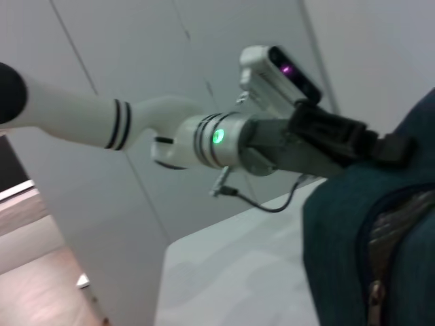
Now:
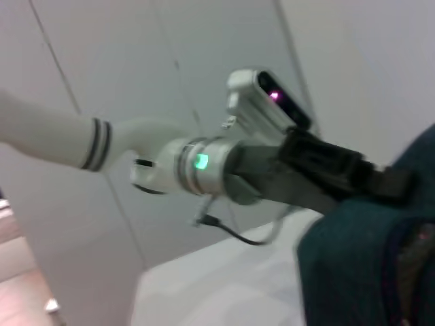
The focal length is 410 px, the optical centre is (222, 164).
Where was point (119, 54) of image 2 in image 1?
[131, 32]
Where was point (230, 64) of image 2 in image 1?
[241, 36]
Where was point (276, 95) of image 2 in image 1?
[287, 69]
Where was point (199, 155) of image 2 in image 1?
[215, 131]
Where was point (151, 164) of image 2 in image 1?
[171, 141]
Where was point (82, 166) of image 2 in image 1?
[106, 146]
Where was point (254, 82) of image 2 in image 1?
[265, 58]
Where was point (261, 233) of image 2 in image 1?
[278, 201]
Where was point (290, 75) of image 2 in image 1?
[303, 43]
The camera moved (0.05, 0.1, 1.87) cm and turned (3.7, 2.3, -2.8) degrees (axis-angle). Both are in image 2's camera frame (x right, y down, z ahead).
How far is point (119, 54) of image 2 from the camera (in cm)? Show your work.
Same point in image 1: (131, 32)
Lens distortion: small
With the camera's turn undone = (131, 32) rotated by (-3.7, -2.3, 2.8) degrees = (121, 55)
Disparity in x = 121 − 119 = 2 px, too small to triangulate
Depth ≈ 134.0 cm
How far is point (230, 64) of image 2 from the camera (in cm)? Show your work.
Same point in image 1: (241, 36)
Lens distortion: small
With the camera's turn undone = (241, 36) rotated by (-3.7, -2.3, 2.8) degrees = (230, 65)
Disparity in y = 65 − 64 = 1 px, too small to triangulate
Depth ≈ 133.9 cm
